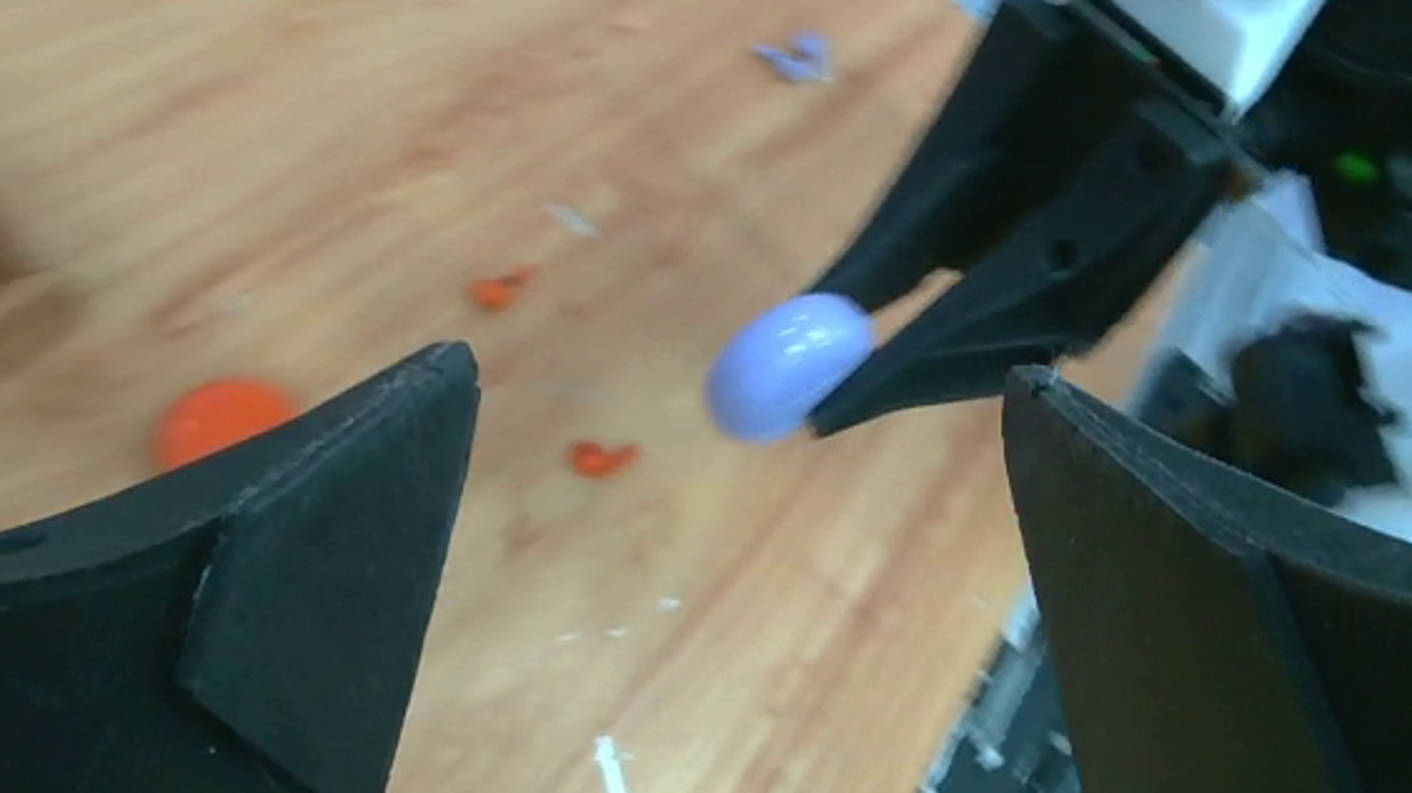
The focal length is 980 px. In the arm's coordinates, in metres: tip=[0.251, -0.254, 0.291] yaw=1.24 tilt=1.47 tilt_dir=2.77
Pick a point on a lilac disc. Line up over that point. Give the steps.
Lilac disc: pixel (784, 363)
Going straight down, the gripper lands at: (432, 679)
Offset right in the image ~ 0.048 m
Offset up in the image ~ 0.049 m
Image right, in the arm's axes = (cos(yaw), sin(yaw)) = (cos(1.24), sin(1.24)) = (0.325, 0.946)
Image up, in the arm's axes = (-sin(yaw), cos(yaw)) = (-0.946, 0.325)
Move = offset right * image right + offset up * image up = 0.048 * (0.325, 0.946) + 0.049 * (-0.946, 0.325) = (-0.031, 0.061) m
Goal = tip + move = (0.251, -0.254) + (-0.031, 0.061) = (0.220, -0.193) m
Length of the move = sqrt((-0.031)**2 + 0.061**2) = 0.068 m
Already lined up (within 0.02 m)? 0.068 >= 0.02, so no
